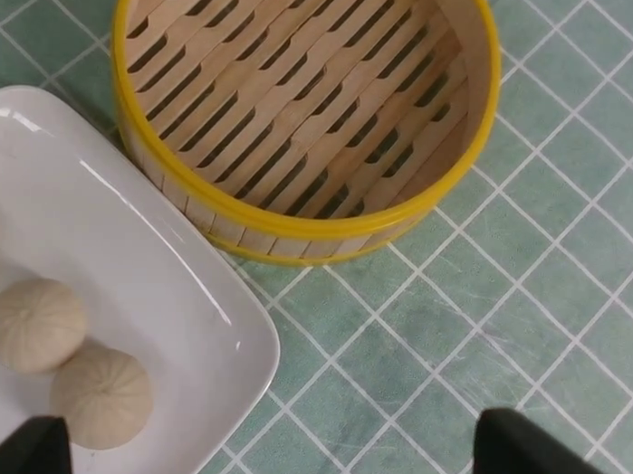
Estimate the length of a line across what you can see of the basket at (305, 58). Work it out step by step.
Actual span ~ 21.6 cm
Edges: (116, 92), (497, 92)
Span in pixels = 497 - 116 = 381 px
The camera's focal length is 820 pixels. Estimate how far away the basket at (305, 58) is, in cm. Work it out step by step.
Distance from the camera = focal length * actual span / span in pixels = 820 * 21.6 / 381 = 46.5 cm
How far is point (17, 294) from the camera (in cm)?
42.7
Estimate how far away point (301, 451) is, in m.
0.46
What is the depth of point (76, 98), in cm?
51.0
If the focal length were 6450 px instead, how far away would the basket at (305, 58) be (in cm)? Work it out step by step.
Distance from the camera = focal length * actual span / span in pixels = 6450 * 21.6 / 381 = 365.7 cm
